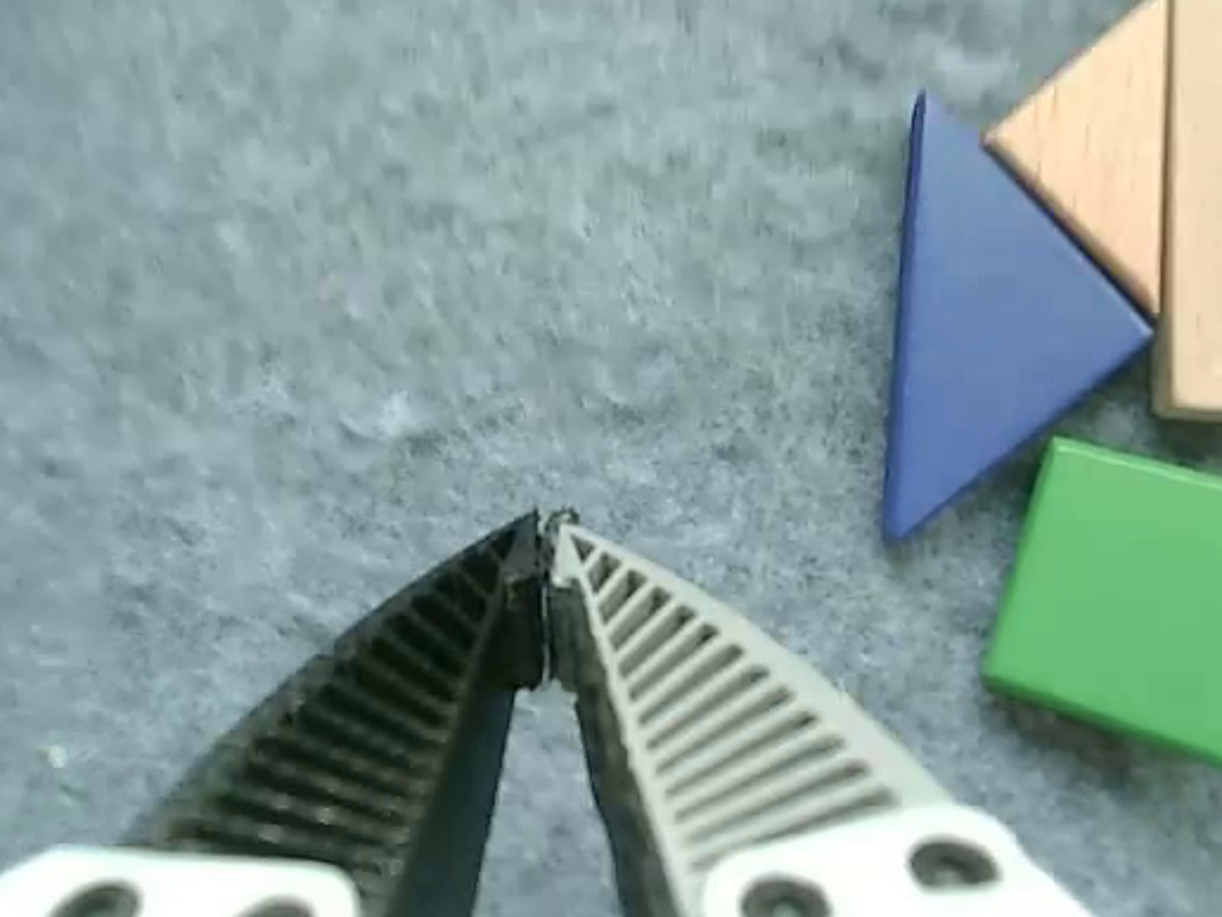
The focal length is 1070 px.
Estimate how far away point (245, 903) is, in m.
0.07
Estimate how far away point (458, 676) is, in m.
0.10
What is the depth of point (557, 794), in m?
0.16
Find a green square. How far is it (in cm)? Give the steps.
Pixel: (1159, 619)
Opposite edges: (1131, 730), (1196, 472)
Apparent span = √((1196 - 1131)² + (730 - 472)²) = 266 px
Physical span ≈ 3.4 cm
Distance from the camera = focal length · physical span / apparent span = 1070 · 3.4 / 266 = 13.7 cm
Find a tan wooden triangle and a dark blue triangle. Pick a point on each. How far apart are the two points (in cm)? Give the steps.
Tan wooden triangle: pixel (1085, 140), depth ≈ 15.2 cm
Dark blue triangle: pixel (1012, 318), depth ≈ 14.9 cm
Offset in the image plane ≈ 2.8 cm
Depth offset = 15.2 - 14.9 = 0.3 cm
Distance = √(offset in the image plane² + depth offset²) = √(2.8² + 0.3²) = 2.8 cm
